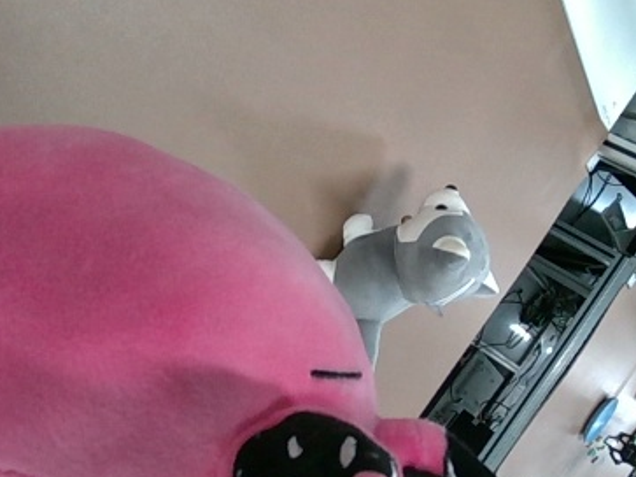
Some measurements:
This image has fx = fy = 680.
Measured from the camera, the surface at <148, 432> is 17.0 centimeters away.
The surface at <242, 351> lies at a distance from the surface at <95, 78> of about 39.7 centimeters.
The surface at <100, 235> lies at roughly 18.3 centimeters from the camera.
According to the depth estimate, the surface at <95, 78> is 52.4 centimeters from the camera.
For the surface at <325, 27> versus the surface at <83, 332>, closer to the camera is the surface at <83, 332>.
